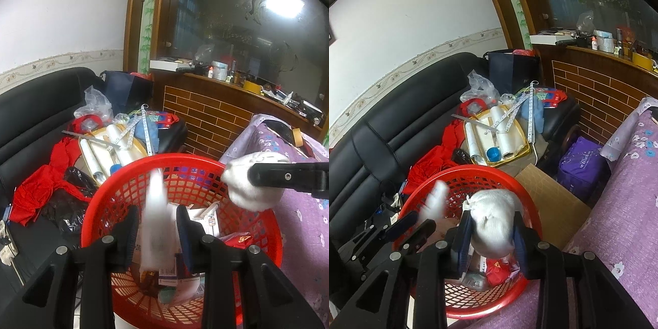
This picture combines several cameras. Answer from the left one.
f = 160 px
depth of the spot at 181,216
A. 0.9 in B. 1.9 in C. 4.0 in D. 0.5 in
C
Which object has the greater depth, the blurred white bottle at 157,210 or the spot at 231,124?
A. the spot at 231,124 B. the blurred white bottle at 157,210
A
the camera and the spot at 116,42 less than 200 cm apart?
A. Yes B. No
A
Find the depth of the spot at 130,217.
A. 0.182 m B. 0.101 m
B
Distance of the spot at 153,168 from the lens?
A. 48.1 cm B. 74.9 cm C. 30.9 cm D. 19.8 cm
D
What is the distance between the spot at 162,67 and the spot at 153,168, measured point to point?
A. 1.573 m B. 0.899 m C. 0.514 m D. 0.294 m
B
